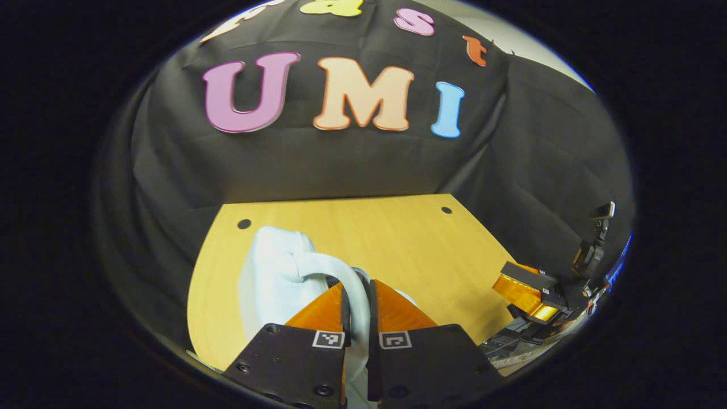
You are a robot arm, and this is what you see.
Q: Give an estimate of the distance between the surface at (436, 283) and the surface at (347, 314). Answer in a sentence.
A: The surface at (436, 283) and the surface at (347, 314) sit about 44.5 centimetres from each other.
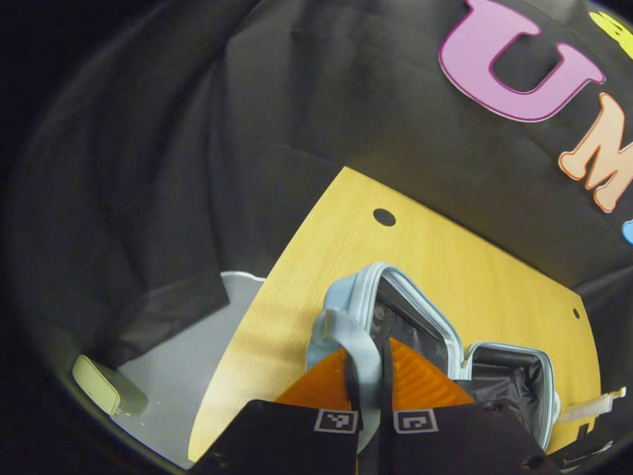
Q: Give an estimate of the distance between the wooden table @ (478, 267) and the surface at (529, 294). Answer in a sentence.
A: The wooden table @ (478, 267) and the surface at (529, 294) sit about 21.3 centimetres from each other.
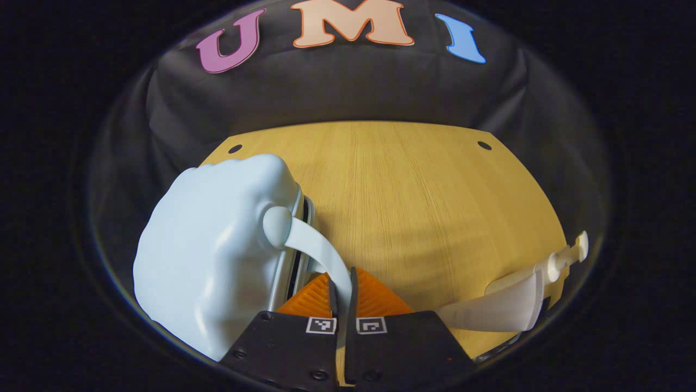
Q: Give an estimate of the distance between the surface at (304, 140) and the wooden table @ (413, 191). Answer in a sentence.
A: The surface at (304, 140) and the wooden table @ (413, 191) sit about 34.0 centimetres from each other.
